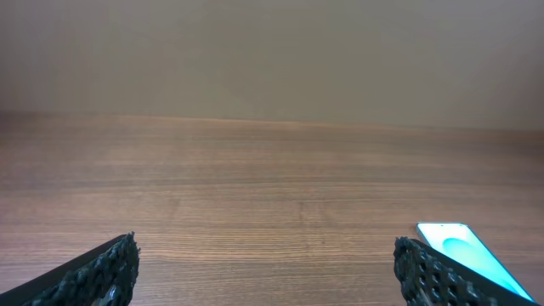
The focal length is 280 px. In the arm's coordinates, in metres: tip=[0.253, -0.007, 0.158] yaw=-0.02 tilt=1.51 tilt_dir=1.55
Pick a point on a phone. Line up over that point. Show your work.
Phone: at (450, 237)
Spot straight below the gripper: below the picture
Offset right in the picture ≈ 0.234 m
Offset up in the picture ≈ 0.179 m
Picture right, in the arm's axes = (cos(yaw), sin(yaw)) = (cos(-0.02), sin(-0.02)) = (1.000, -0.020)
Picture up, in the arm's axes = (-sin(yaw), cos(yaw)) = (0.020, 1.000)
Move = offset right × picture right + offset up × picture up = 0.234 × (1.000, -0.020) + 0.179 × (0.020, 1.000) = (0.238, 0.174) m
Goal = tip + move = (0.253, -0.007) + (0.238, 0.174) = (0.491, 0.167) m
Distance to move = √(0.238² + 0.174²) = 0.295 m
Lined up before moving (within 0.02 m)? 0.295 ≥ 0.02, so no
